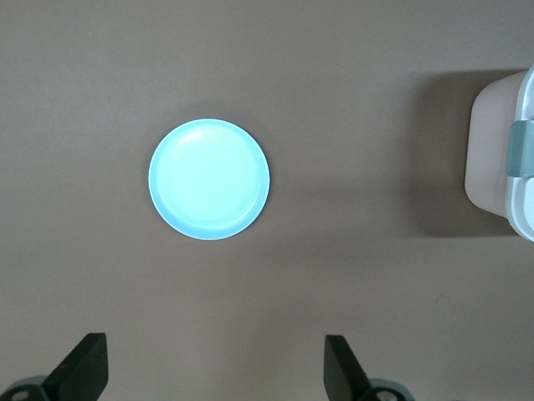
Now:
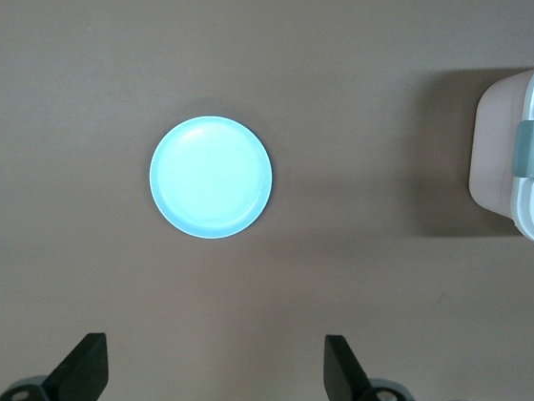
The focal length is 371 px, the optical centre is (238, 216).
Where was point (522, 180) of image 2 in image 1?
[515, 180]
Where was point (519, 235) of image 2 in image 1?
[515, 235]
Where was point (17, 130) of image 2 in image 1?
[18, 134]
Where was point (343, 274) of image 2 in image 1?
[341, 275]
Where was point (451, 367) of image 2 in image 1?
[450, 367]
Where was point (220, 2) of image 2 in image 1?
[217, 7]
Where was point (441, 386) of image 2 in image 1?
[441, 386]
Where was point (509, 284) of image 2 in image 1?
[507, 284]
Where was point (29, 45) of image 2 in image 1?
[29, 50]
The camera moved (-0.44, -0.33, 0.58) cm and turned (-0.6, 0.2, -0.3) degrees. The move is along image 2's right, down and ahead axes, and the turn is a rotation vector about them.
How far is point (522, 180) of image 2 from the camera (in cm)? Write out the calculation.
In image 1: (515, 180)
Lens distortion: small
With the camera's turn undone = (515, 180) rotated by (0.6, -0.2, 0.3) degrees = (513, 178)
Disparity in x = 513 - 522 = -9 px, too small to triangulate
Depth ≈ 43.2 cm
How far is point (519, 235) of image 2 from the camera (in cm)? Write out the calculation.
In image 1: (515, 235)
Lens distortion: small
With the camera's turn undone = (515, 235) rotated by (0.6, -0.2, 0.3) degrees = (513, 233)
Disparity in x = 513 - 519 = -6 px, too small to triangulate
Depth ≈ 59.4 cm
